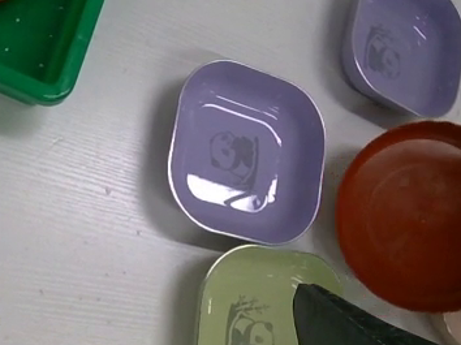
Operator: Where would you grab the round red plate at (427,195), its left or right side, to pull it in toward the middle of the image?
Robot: left
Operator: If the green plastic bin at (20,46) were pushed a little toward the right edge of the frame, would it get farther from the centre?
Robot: no
